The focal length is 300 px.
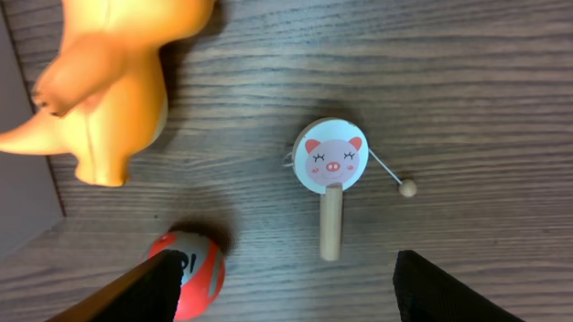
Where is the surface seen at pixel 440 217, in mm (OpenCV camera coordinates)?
(109, 40, 211)

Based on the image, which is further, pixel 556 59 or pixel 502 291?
pixel 502 291

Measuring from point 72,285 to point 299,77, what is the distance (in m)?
0.265

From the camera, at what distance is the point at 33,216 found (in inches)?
7.75

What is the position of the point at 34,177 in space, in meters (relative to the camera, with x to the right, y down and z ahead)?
(-0.175, 0.012, 0.202)

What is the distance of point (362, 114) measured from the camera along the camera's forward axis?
0.634 feet

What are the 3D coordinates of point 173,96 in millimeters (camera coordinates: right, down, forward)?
(-76, -44, 199)

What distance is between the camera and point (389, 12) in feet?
0.570

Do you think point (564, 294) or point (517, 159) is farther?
point (564, 294)

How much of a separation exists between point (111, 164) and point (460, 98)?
8.22 inches

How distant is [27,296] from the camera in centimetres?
26.6

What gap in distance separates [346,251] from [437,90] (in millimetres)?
129

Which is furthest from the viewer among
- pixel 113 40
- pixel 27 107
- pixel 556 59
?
pixel 27 107

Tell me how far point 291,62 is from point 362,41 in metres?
0.045

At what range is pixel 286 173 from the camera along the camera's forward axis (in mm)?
210

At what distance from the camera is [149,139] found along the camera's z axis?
0.550ft

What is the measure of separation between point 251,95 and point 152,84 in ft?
0.202

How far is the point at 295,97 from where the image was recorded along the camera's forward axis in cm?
19.3

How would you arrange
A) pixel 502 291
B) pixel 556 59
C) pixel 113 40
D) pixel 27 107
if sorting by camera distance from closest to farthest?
pixel 113 40 < pixel 556 59 < pixel 27 107 < pixel 502 291

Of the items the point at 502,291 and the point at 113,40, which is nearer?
the point at 113,40

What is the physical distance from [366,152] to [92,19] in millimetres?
158

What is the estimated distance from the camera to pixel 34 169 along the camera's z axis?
0.666 feet

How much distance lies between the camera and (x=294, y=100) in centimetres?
19.4
